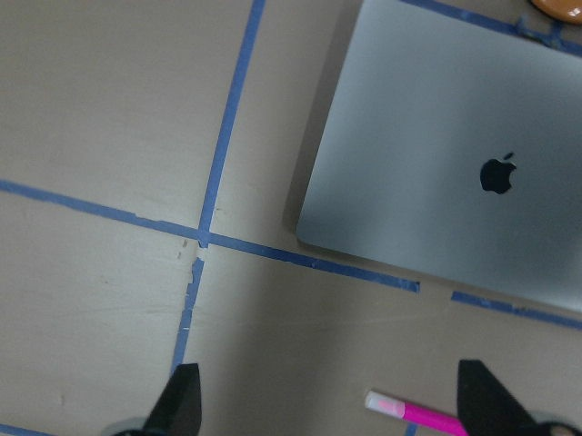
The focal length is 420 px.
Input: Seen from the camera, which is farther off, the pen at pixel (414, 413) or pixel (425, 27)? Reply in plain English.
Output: The pen at pixel (414, 413) is further away.
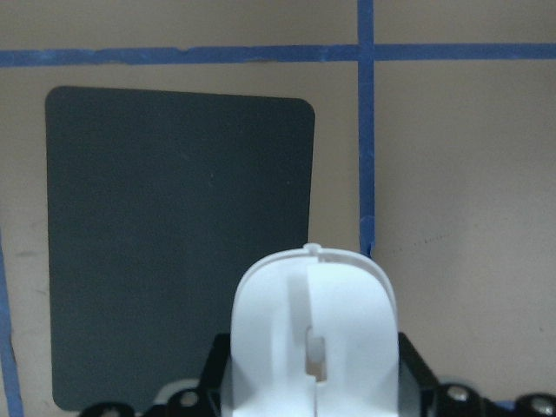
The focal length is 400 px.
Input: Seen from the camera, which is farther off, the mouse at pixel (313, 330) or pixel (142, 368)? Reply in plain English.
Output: Pixel (142, 368) is further away.
